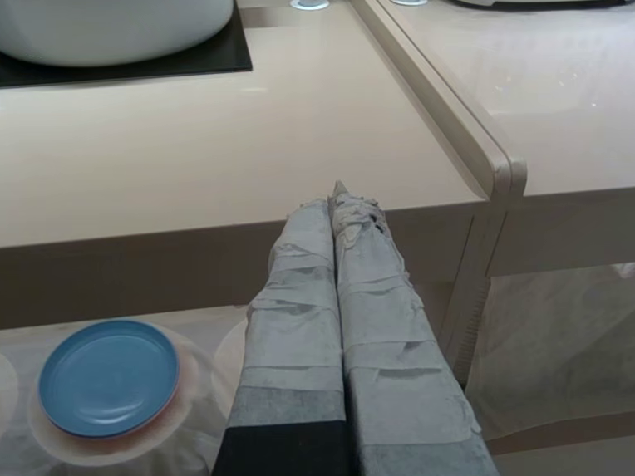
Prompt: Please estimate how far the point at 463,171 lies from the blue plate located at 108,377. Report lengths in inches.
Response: about 22.9 inches

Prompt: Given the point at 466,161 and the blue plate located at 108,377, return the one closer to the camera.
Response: the point at 466,161

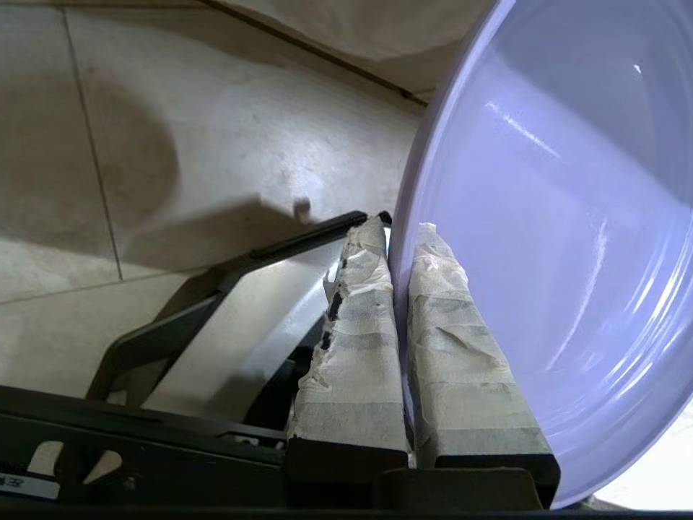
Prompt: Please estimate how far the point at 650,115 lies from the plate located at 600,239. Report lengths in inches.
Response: about 1.9 inches

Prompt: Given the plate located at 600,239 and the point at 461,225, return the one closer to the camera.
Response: the point at 461,225

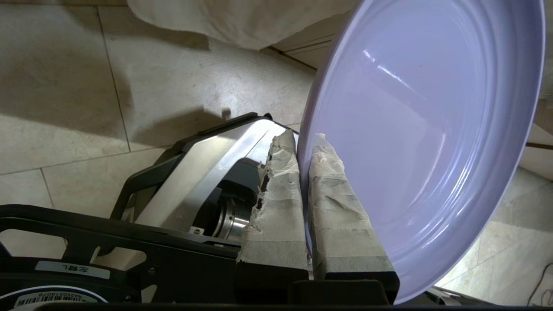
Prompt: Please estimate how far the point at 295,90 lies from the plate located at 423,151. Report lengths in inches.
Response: about 27.0 inches

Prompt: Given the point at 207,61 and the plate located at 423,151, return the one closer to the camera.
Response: the plate located at 423,151

